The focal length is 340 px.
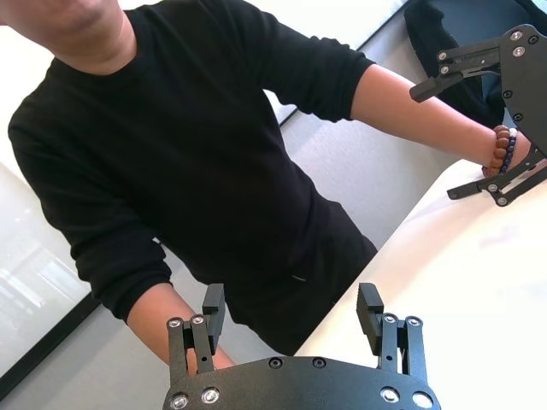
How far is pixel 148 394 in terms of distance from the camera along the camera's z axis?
126.8 centimetres

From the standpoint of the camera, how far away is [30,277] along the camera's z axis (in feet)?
3.710

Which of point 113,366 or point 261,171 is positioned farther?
point 113,366

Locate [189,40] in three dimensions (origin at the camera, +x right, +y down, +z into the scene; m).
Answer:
(-0.130, -0.273, 0.540)

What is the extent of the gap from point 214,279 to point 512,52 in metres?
0.600

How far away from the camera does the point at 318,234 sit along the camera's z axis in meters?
0.757

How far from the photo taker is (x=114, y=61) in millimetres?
484

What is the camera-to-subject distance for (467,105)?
1.624 metres

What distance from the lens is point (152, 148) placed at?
53.8 centimetres

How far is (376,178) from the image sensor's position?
160.8cm

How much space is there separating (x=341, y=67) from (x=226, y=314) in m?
1.066

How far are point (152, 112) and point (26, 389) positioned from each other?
1171 millimetres

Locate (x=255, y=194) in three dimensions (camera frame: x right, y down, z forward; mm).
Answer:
(-25, -27, 629)

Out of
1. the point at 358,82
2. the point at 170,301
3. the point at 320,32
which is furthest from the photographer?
the point at 320,32

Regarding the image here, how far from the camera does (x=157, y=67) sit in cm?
52.3

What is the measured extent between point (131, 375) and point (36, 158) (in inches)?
40.97

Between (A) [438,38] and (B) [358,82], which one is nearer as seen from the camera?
(B) [358,82]

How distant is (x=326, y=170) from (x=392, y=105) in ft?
3.181

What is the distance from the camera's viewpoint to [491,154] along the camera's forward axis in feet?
1.771

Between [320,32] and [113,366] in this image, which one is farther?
[320,32]

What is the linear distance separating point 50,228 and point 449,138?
4.019 ft

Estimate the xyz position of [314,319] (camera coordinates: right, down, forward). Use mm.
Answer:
(103, 253, 761)

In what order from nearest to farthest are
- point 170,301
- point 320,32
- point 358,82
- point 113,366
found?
1. point 170,301
2. point 358,82
3. point 113,366
4. point 320,32
